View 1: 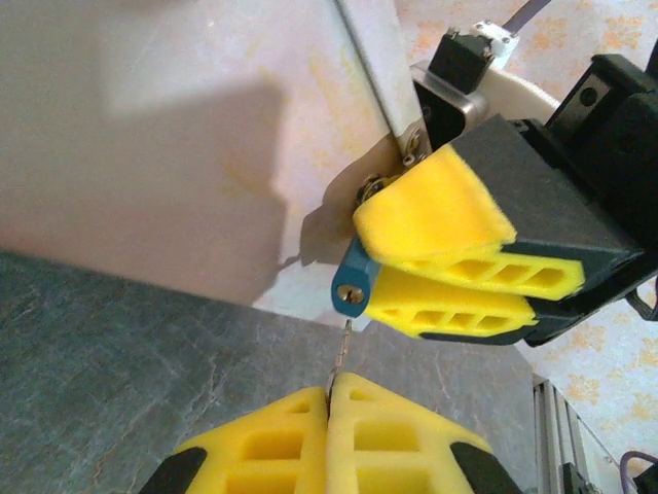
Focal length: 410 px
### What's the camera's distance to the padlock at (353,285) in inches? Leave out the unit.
4.3

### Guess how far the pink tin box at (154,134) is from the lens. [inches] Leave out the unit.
2.9

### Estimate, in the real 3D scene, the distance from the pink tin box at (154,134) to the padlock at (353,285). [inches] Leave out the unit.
2.4

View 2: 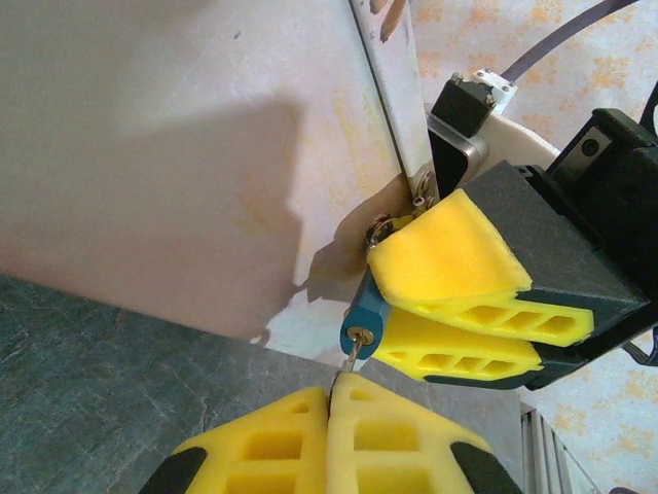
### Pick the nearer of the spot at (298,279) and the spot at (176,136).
spot at (176,136)

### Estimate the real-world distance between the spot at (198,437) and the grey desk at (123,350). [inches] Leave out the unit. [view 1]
5.8

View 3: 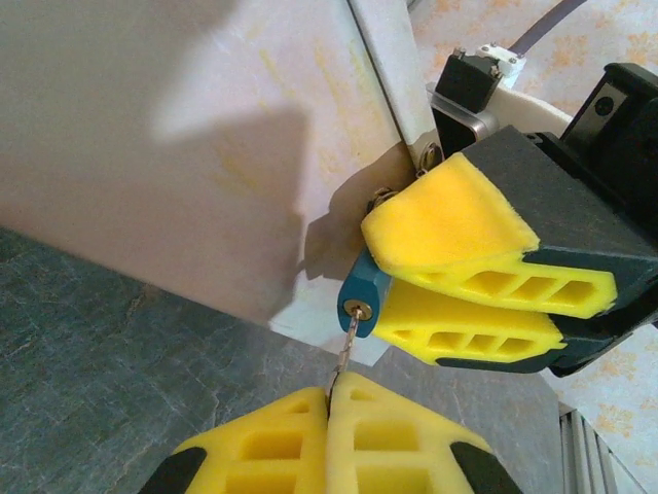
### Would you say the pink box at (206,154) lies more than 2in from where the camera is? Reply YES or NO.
YES

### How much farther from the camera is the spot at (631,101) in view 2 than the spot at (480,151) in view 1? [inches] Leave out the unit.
19.2

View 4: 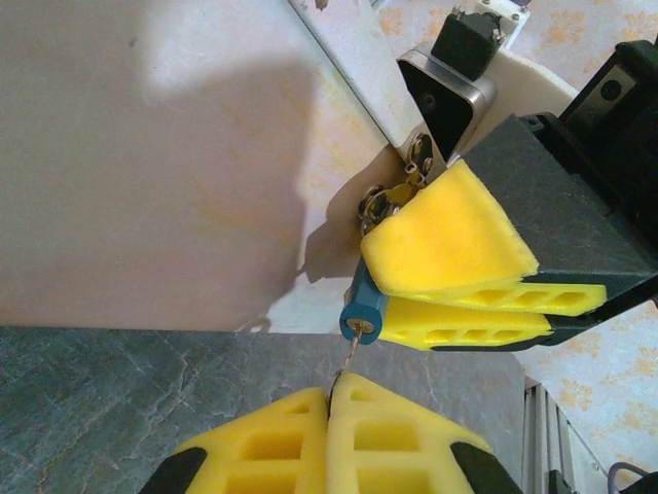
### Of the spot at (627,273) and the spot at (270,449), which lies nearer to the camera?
spot at (270,449)

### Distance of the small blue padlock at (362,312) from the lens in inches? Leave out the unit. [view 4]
4.0

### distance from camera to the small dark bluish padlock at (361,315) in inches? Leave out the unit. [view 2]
4.1

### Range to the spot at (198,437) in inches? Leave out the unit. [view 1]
2.6

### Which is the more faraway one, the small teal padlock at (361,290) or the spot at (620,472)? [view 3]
spot at (620,472)

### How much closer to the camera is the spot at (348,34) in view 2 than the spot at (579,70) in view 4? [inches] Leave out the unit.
20.8

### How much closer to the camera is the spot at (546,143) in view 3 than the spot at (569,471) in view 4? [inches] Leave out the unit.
15.9

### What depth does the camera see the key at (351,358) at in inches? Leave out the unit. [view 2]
4.0

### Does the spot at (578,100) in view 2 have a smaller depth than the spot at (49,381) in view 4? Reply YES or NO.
NO

